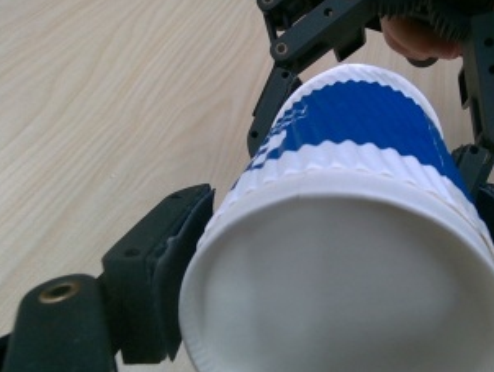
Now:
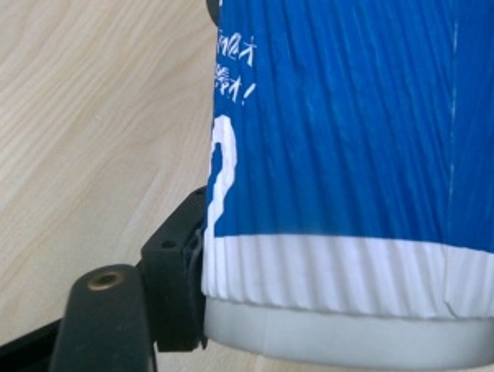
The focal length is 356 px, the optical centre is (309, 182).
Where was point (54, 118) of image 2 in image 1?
[73, 175]
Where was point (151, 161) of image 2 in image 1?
hidden
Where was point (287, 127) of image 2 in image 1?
hidden
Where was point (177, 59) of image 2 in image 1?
[187, 123]
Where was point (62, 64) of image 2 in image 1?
[84, 125]
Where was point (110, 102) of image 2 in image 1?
[124, 161]
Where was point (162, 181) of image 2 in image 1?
hidden
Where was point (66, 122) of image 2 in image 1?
[84, 179]
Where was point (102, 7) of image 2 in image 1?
[122, 73]
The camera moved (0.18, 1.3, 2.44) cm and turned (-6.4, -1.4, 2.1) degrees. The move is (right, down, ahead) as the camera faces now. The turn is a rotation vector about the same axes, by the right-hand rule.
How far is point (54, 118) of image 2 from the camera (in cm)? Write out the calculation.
In image 1: (73, 175)
Lens distortion: small
With the camera's turn undone = (73, 175) rotated by (6.4, 1.4, -2.1) degrees = (83, 144)
Parallax in x = 83 - 54 = 29 px
Pixels from centre = 83 - 309 = -226 px
Depth = (focal length · move right - pixels from centre · move ahead) / parallax = (356 · 0.18 - (-226) · 2.44) / 29 = (64.08 - (-551.44)) / 29 = 615.52 / 29 = 21.2 cm
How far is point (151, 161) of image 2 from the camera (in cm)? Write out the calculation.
In image 1: hidden, so can't triangulate
Estimated depth ≈ 20.3 cm
